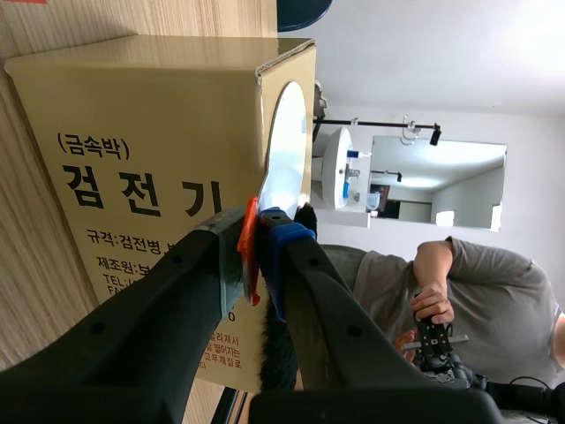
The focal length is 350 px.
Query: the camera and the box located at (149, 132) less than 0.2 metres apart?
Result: yes
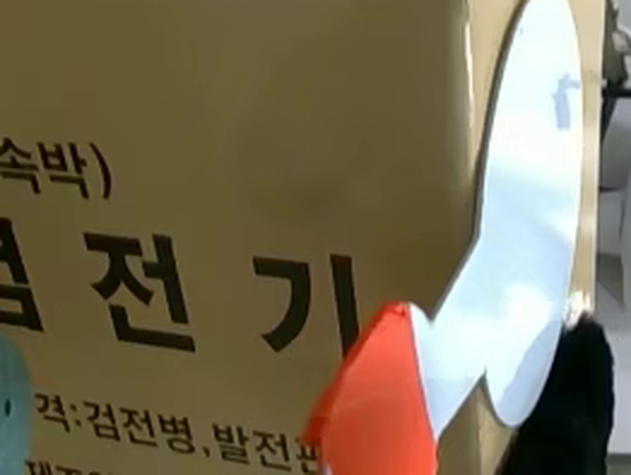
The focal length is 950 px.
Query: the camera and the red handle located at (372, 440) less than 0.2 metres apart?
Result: yes
